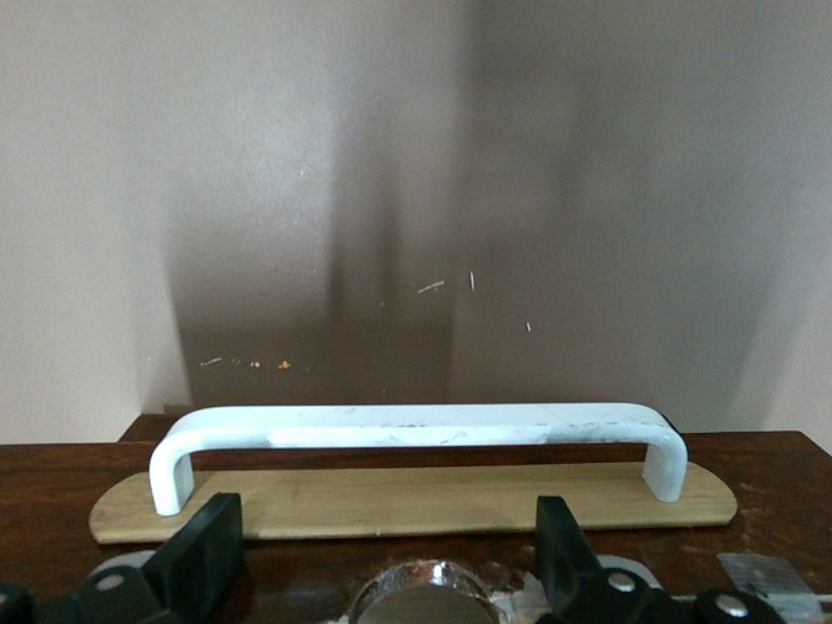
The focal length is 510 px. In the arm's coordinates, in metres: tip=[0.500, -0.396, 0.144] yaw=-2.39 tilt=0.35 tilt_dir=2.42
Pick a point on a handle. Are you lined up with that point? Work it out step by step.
Handle: at (521, 423)
Where the gripper would land: (388, 508)
Gap right in the image: about 0.048 m
Gap up in the image: about 0.015 m
Image right, in the arm's axes = (cos(yaw), sin(yaw)) = (cos(-2.39), sin(-2.39)) = (-0.731, -0.683)
Image up, in the arm's axes = (-sin(yaw), cos(yaw)) = (0.683, -0.731)
Move = gap right * image right + gap up * image up = 0.048 * (-0.731, -0.683) + 0.015 * (0.683, -0.731) = (-0.025, -0.044) m
Target = tip + move = (0.500, -0.396) + (-0.025, -0.044) = (0.475, -0.440) m
Distance to move = sqrt((-0.025)^2 + (-0.044)^2) = 0.051 m
Lined up (within 0.02 m)? 0.051 >= 0.02, so no
